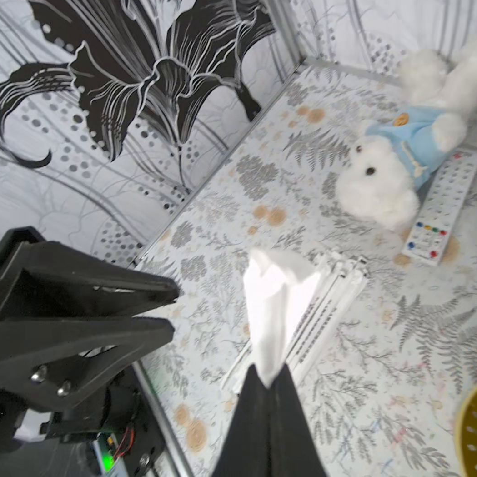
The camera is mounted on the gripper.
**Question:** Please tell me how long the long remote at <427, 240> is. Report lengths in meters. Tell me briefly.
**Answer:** 0.176 m end to end.

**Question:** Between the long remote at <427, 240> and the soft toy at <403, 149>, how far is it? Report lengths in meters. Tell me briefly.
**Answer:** Somewhere around 0.125 m.

